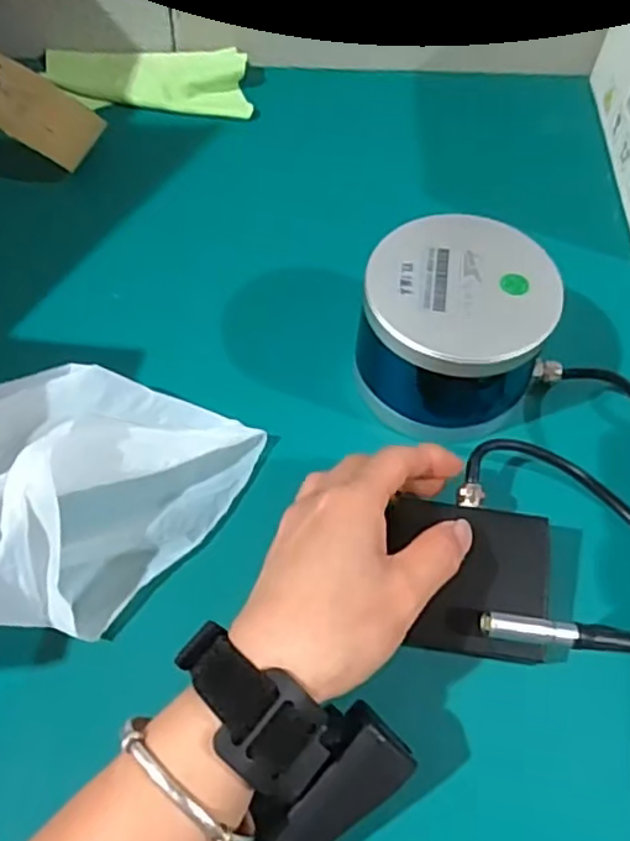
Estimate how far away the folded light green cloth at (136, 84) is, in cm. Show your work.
Edges: (42, 73), (245, 73)
Physical span ≈ 16.4 cm
Apparent span = 245 − 42 = 203 px
Focal length ≈ 710 px
Depth = focal length × physical span ÷ apparent span = 710 × 16.4 ÷ 203 = 57.4 cm
